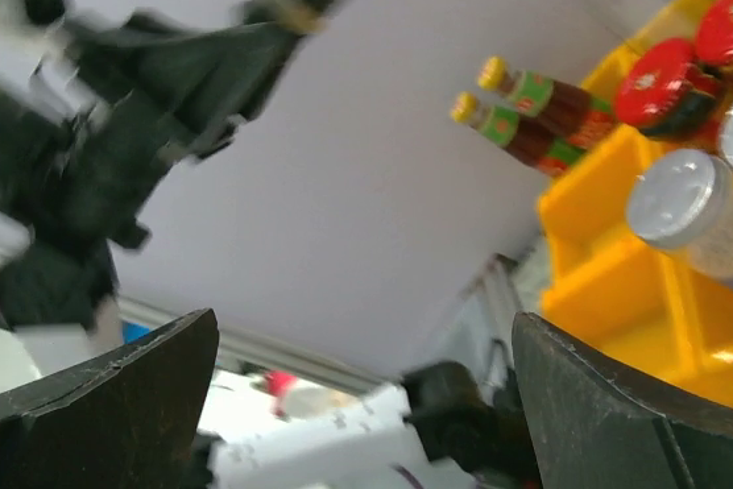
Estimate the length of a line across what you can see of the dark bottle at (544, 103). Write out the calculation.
Physical size ≈ 4.3 cm
Edges: (535, 119), (558, 80)
Size in pixels = √((558 − 535)² + (119 − 80)²) = 45 px
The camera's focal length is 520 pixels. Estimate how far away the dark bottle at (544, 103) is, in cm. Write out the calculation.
Distance from the camera = focal length × physical size ÷ size in pixels = 520 × 4.3 ÷ 45 = 49.7 cm
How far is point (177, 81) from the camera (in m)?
0.290
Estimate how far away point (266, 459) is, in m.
0.467
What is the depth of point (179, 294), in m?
0.774
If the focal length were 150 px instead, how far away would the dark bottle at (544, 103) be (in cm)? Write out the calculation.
Distance from the camera = focal length × physical size ÷ size in pixels = 150 × 4.3 ÷ 45 = 14.3 cm
